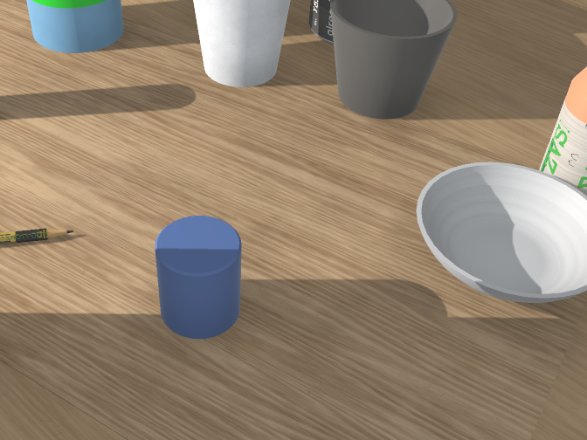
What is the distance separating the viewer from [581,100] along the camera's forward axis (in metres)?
0.452

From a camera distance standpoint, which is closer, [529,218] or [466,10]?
[529,218]

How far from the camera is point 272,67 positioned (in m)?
0.592

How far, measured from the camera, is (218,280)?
0.377 meters

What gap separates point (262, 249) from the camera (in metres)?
0.458

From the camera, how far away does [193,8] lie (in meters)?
0.682

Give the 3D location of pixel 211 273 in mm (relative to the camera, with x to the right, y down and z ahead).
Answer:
(-41, 27, 371)

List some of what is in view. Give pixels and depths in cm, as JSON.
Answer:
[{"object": "cup", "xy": [385, 60], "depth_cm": 52.3}]

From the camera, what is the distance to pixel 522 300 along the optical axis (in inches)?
16.12

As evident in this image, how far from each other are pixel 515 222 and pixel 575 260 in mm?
47

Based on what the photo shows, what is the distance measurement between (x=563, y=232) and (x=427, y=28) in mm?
197

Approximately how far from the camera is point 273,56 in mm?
583

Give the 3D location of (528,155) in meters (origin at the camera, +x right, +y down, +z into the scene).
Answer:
(0.171, -0.047, 0.547)

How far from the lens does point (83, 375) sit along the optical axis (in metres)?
0.382

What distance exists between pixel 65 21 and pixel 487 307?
0.394 meters

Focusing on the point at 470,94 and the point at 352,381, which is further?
the point at 470,94

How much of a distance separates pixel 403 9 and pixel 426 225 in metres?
0.212

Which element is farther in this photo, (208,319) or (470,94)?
(470,94)
